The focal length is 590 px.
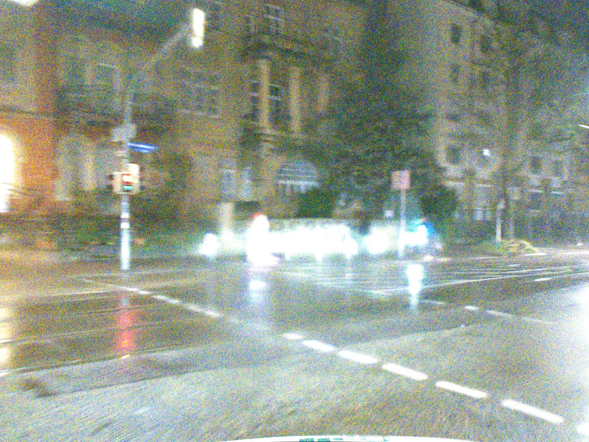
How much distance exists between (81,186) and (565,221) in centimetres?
3236

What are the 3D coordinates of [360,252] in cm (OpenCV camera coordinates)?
(287, 131, 2578)

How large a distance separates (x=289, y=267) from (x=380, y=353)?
563 inches

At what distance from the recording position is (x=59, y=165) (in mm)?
24992

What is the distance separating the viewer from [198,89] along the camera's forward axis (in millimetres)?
29432

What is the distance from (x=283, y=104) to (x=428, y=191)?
9.46 metres

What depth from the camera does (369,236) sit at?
84.5 ft

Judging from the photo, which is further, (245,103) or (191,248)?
(245,103)

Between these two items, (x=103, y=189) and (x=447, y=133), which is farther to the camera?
(x=447, y=133)

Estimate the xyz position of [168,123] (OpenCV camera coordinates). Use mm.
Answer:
(-5954, -4381, 28182)

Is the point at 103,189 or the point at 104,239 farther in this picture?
the point at 103,189

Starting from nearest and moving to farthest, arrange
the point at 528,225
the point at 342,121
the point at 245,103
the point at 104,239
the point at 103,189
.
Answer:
1. the point at 104,239
2. the point at 103,189
3. the point at 342,121
4. the point at 245,103
5. the point at 528,225

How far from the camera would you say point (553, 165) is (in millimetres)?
52682

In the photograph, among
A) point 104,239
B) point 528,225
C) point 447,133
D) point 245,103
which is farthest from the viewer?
point 447,133

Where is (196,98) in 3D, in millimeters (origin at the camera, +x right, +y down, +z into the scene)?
(-4817, -5705, 29297)

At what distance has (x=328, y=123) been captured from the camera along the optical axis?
3492 cm

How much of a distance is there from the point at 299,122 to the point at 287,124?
80.9 inches

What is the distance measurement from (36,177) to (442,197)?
64.1ft

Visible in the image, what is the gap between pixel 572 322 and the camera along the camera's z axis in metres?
8.92

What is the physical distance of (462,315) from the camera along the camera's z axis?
9.26 m

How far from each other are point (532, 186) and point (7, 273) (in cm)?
4367

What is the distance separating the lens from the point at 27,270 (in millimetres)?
17800

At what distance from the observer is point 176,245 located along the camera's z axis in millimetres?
22791
